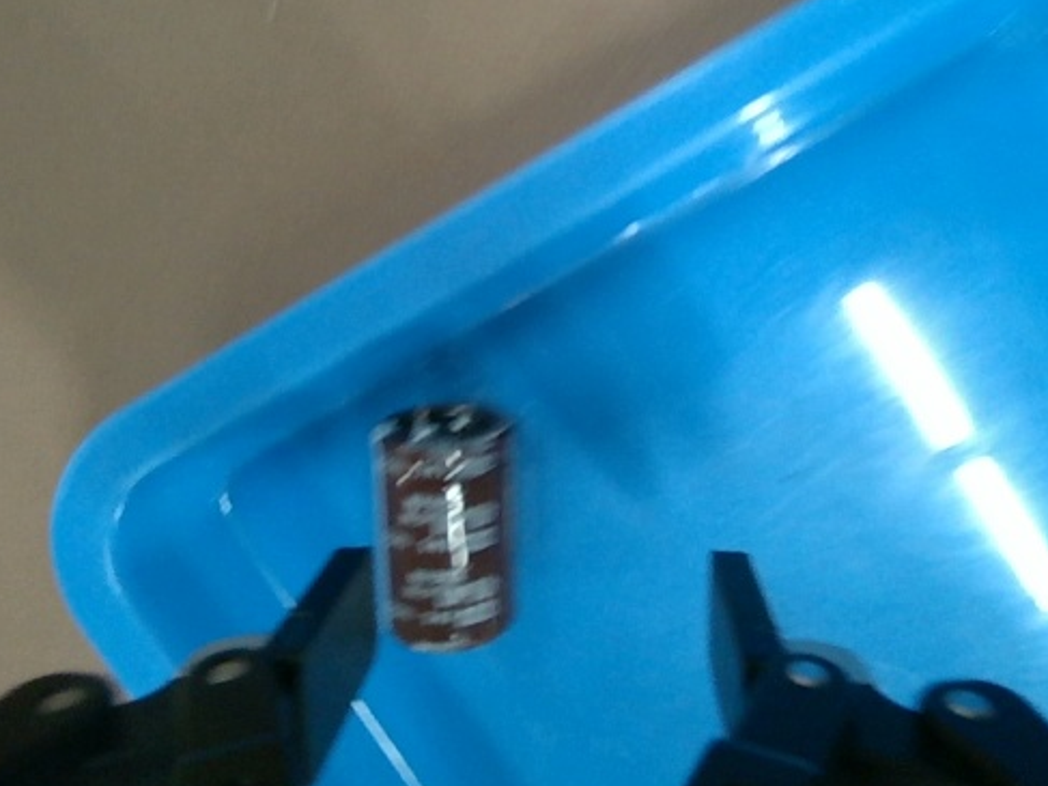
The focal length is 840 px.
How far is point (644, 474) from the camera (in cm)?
19.0
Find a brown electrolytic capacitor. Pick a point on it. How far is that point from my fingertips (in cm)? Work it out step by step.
Where the fingertips would meet: at (539, 617), depth ≈ 16.4 cm
Brown electrolytic capacitor: at (448, 528), depth ≈ 16.0 cm
Forward = object depth - fingertip depth = 16.0 - 16.4 = -0.4 cm
Right of the fingertips ≈ -1.7 cm
Down from the fingertips ≈ -1.9 cm
Distance = √(forward² + right² + down²) = √((-0.4)² + (-1.7)² + (-1.9)²) = 2.6 cm
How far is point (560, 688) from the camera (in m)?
0.202
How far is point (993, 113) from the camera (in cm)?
17.0
